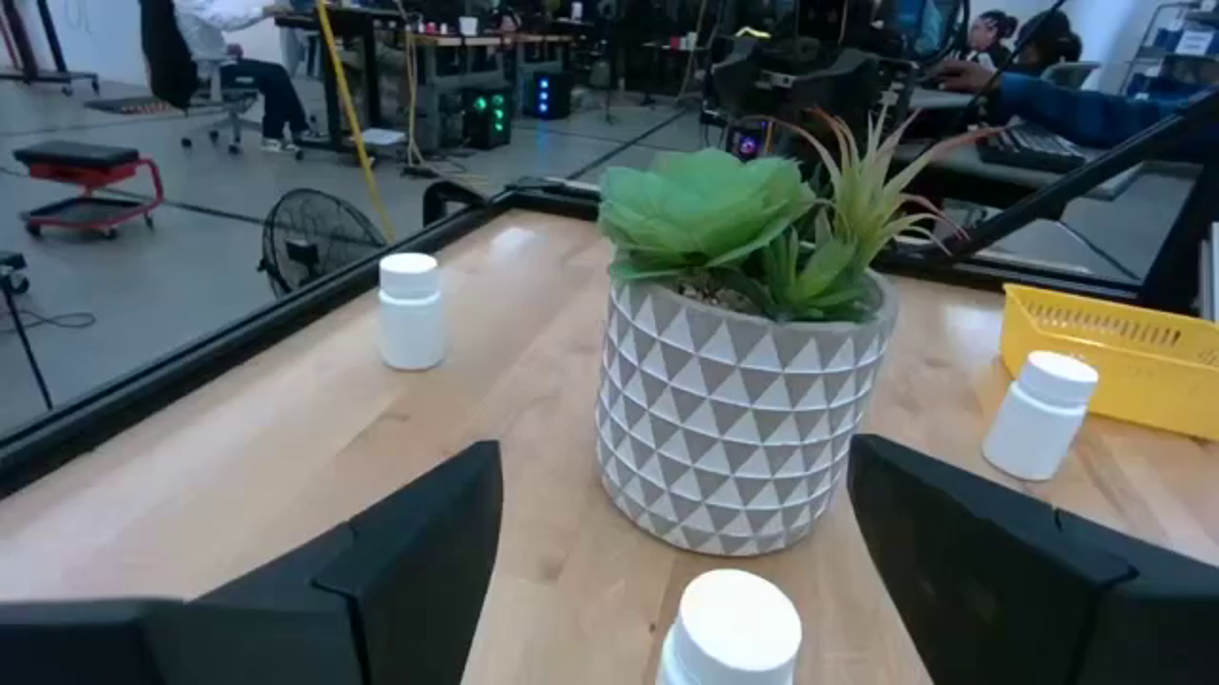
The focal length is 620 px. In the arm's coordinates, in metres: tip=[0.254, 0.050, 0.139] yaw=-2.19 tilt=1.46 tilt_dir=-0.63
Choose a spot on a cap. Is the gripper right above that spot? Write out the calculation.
Cap: pixel (738, 619)
Spot straight below the gripper: below the picture
Offset right in the picture ≈ 0.035 m
Offset up in the picture ≈ 0.036 m
Picture right, in the arm's axes = (cos(yaw), sin(yaw)) = (cos(-2.19), sin(-2.19)) = (-0.580, -0.814)
Picture up, in the arm's axes = (-sin(yaw), cos(yaw)) = (0.814, -0.580)
Move = offset right · picture right + offset up · picture up = 0.035 · (-0.580, -0.814) + 0.036 · (0.814, -0.580) = (0.009, -0.049) m
Goal = tip + move = (0.254, 0.050) + (0.009, -0.049) = (0.263, 0.001) m
Distance to move = √(0.009² + (-0.049)²) = 0.050 m
Lined up (within 0.02 m)? 0.050 ≥ 0.02, so no
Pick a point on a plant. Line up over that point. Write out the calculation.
Plant: pixel (717, 225)
Spot straight below the gripper: below the picture
Offset right in the picture ≈ 0.030 m
Offset up in the picture ≈ 0.152 m
Picture right, in the arm's axes = (cos(yaw), sin(yaw)) = (cos(-2.19), sin(-2.19)) = (-0.580, -0.814)
Picture up, in the arm's axes = (-sin(yaw), cos(yaw)) = (0.814, -0.580)
Move = offset right · picture right + offset up · picture up = 0.030 · (-0.580, -0.814) + 0.152 · (0.814, -0.580) = (0.106, -0.113) m
Goal = tip + move = (0.254, 0.050) + (0.106, -0.113) = (0.360, -0.063) m
Distance to move = √(0.106² + (-0.113)²) = 0.155 m
Already lined up (within 0.02 m)? 0.155 ≥ 0.02, so no
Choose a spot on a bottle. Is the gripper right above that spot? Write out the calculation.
Bottle: pixel (412, 314)
Spot straight below the gripper: below the picture
Offset right in the picture ≈ -0.128 m
Offset up in the picture ≈ 0.269 m
Picture right, in the arm's axes = (cos(yaw), sin(yaw)) = (cos(-2.19), sin(-2.19)) = (-0.580, -0.814)
Picture up, in the arm's axes = (-sin(yaw), cos(yaw)) = (0.814, -0.580)
Move = offset right · picture right + offset up · picture up = -0.128 · (-0.580, -0.814) + 0.269 · (0.814, -0.580) = (0.293, -0.052) m
Goal = tip + move = (0.254, 0.050) + (0.293, -0.052) = (0.547, -0.002) m
Distance to move = √(0.293² + (-0.052)²) = 0.298 m
Lined up (within 0.02 m)? 0.298 ≥ 0.02, so no
